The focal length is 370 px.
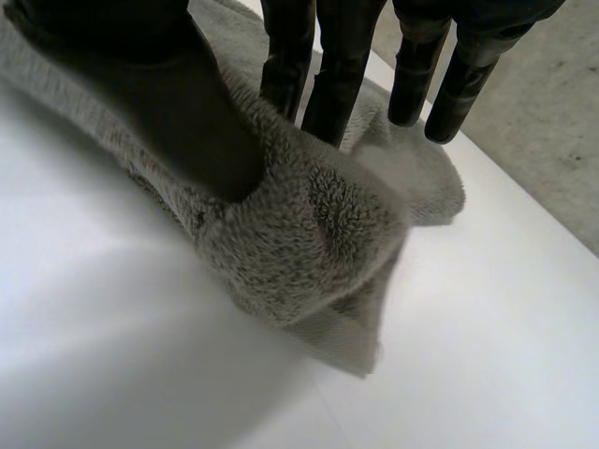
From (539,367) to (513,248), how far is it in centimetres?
15.4

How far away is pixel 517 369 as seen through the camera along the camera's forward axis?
253 millimetres

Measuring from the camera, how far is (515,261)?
1.200 ft

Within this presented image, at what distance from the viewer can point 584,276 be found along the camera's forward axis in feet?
1.453

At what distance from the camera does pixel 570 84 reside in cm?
51.0

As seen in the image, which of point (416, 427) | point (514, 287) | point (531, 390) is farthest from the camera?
point (514, 287)

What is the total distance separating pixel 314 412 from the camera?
0.541ft

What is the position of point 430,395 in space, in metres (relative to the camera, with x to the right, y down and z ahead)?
(0.077, 0.099, 0.208)

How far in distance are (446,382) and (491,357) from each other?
0.170 ft

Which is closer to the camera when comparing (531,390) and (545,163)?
(531,390)

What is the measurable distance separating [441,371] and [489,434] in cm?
4.1

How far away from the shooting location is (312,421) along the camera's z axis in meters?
0.162

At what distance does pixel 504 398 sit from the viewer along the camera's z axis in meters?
0.231

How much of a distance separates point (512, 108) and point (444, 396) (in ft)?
1.672

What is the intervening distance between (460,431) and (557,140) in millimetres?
495

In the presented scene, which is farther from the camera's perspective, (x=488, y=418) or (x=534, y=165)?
(x=534, y=165)

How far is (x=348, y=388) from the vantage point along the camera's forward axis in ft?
0.591

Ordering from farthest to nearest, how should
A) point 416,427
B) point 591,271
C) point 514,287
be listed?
point 591,271, point 514,287, point 416,427

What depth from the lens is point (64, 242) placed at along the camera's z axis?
163 mm

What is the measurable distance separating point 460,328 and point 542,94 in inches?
17.95

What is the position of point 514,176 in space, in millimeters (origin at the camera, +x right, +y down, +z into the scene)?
(342, -71, 574)

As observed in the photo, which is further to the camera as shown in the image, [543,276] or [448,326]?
[543,276]

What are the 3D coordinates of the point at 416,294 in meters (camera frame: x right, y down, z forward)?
(0.081, 0.049, 0.250)
